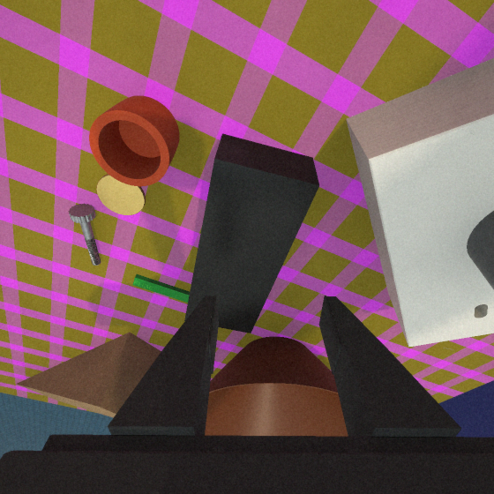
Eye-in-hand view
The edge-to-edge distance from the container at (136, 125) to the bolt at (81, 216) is 0.04 m.
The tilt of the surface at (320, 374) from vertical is 34 deg.
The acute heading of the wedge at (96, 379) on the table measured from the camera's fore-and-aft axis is 50 deg.
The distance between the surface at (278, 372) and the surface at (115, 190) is 0.14 m.
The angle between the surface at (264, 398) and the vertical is 36 deg.
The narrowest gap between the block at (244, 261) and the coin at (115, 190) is 0.03 m.
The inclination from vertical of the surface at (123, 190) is 90 deg.
